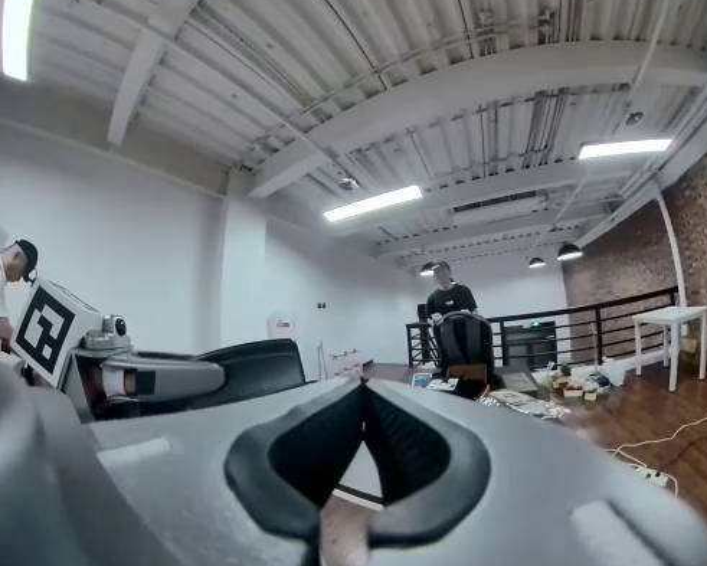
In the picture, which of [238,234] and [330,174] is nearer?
[238,234]

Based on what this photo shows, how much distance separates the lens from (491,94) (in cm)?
106.2

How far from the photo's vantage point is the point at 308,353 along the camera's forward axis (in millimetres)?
3247

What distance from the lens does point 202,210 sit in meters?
2.129

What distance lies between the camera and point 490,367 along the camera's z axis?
98.3 cm

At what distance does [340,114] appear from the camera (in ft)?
5.435

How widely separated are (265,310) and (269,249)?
82.6 cm

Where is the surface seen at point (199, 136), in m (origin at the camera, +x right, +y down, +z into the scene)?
(-1.614, -1.498, 1.727)

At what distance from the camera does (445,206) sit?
9.590 ft

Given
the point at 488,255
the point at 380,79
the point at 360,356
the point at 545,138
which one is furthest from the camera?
the point at 488,255

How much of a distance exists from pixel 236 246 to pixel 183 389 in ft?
7.920

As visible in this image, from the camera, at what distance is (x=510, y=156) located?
6.860ft

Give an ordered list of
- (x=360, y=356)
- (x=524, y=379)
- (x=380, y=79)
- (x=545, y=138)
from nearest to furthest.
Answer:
(x=524, y=379)
(x=380, y=79)
(x=545, y=138)
(x=360, y=356)

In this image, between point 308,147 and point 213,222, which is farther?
point 213,222

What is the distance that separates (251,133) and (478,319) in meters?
2.513

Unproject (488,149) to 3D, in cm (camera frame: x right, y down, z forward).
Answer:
(158.4, -157.9, 203.9)

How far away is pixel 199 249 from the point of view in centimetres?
208.7

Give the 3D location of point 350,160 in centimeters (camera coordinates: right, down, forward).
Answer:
(-4.4, -143.5, 233.9)

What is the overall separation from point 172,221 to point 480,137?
340.6 cm

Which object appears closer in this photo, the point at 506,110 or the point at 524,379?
the point at 524,379

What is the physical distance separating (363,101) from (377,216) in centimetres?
201.3

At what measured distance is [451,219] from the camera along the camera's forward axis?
13.181 ft

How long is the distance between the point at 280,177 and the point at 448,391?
2.305m
